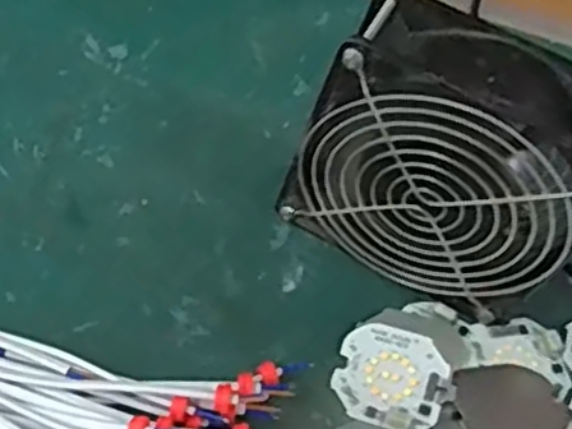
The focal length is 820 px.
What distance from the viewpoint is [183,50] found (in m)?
0.469

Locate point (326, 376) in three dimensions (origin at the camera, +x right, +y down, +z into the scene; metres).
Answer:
(0.017, 0.074, 0.380)

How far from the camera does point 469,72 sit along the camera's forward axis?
0.337 m

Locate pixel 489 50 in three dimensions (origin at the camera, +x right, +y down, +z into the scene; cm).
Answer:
(7.3, -6.0, 34.4)

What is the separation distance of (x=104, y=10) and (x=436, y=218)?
22.7 centimetres

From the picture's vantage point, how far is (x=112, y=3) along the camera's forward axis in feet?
1.568

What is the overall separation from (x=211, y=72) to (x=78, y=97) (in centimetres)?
7.5

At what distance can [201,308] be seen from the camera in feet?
1.261

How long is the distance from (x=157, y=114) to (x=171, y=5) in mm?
78

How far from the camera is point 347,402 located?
1.231 ft

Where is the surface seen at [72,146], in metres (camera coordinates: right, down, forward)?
(-0.112, -0.036, 0.418)

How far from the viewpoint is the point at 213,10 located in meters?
0.490

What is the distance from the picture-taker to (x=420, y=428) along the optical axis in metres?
0.369

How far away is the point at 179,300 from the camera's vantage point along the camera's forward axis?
384 millimetres

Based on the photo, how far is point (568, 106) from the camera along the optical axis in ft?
1.116

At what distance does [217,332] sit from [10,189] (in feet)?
0.415
